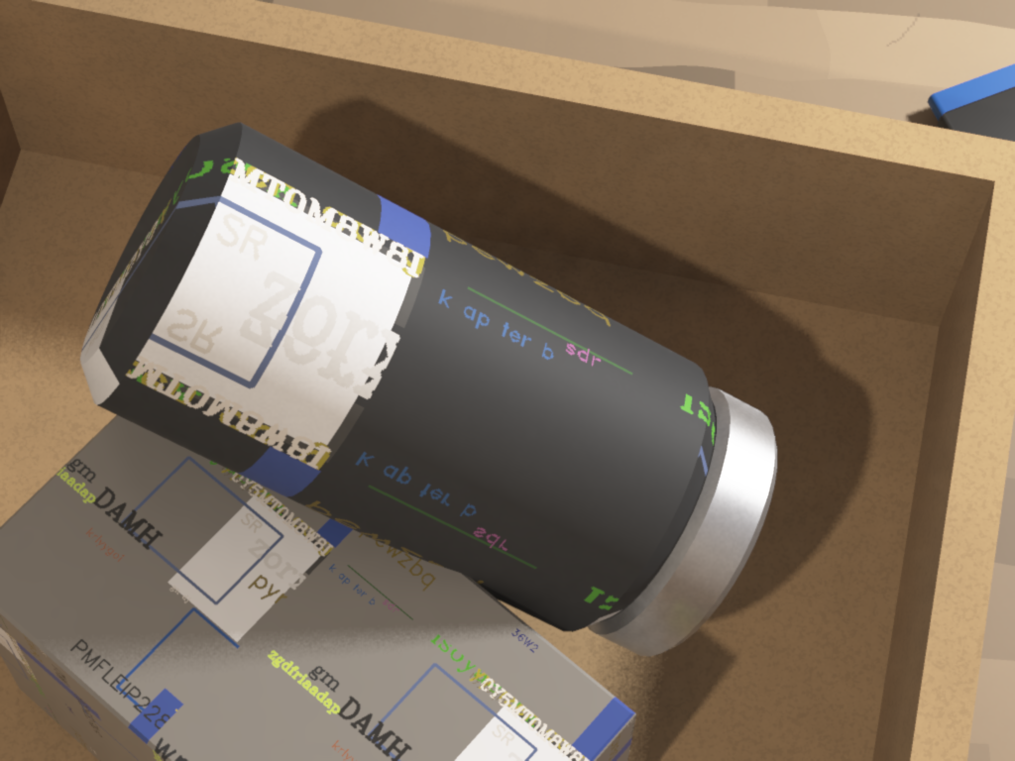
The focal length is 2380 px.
Q1. Depth reading at the jar at (428, 395)?
A1. 18.0 inches

Q2. Depth reading at the spot at (736, 371)?
A2. 23.1 inches

Q3. Depth reading at the spot at (606, 669)?
A3. 21.8 inches

Q4. Depth reading at the spot at (633, 264)?
A4. 23.5 inches

Q5. Depth reading at the spot at (90, 739)?
A5. 20.7 inches

Q6. Depth reading at the spot at (860, 534)?
A6. 22.4 inches

Q7. What's the distance from my viewpoint to the spot at (812, 249)?
A7. 22.5 inches

Q8. What's the depth to the spot at (868, 648)?
A8. 21.9 inches

